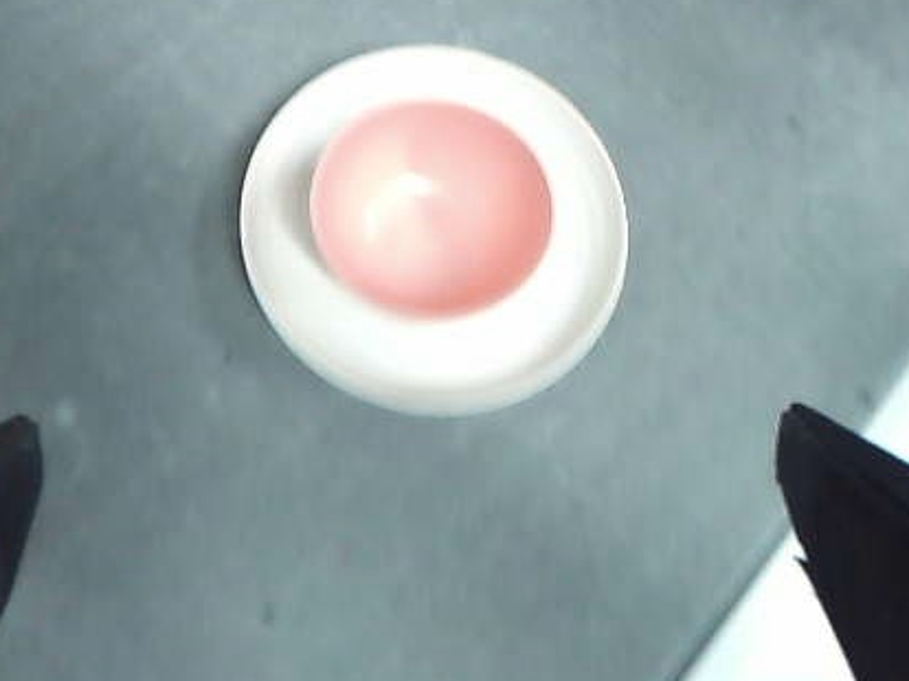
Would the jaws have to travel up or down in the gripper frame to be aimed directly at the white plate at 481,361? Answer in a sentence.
Shift down.
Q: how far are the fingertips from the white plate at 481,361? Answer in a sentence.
The white plate at 481,361 is 38.4 centimetres away.
